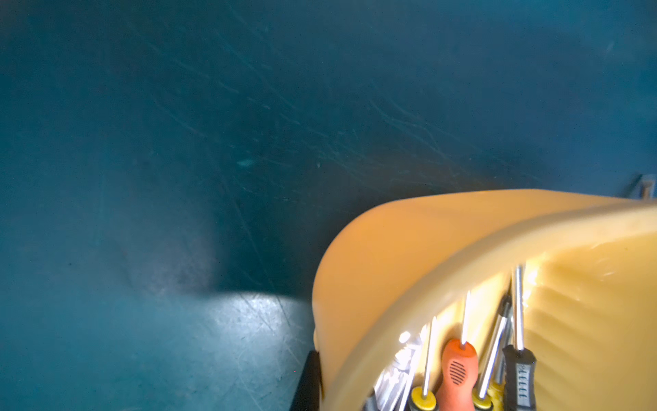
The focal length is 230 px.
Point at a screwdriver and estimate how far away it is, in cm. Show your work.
Pixel: (459, 364)
Edges: (444, 350), (476, 353)
Apparent size = √((476 − 444)² + (353 − 350)²) = 32 px
True size ≈ 1.7 cm
Depth = focal length × true size / apparent size = 230 × 1.7 / 32 = 12.2 cm
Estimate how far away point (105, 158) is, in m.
0.074
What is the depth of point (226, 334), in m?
0.106
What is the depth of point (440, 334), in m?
0.133
